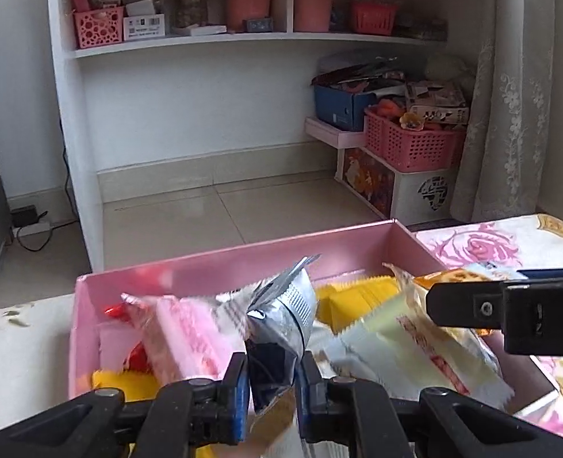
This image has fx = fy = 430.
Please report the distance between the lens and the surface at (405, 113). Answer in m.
0.910 m.
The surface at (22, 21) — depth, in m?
0.794 m.
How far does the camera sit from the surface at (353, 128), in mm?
1090 mm.
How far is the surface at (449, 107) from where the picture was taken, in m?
0.893 m.
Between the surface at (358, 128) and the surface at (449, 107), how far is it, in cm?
26.4 cm.
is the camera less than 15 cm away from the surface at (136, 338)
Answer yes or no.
No.
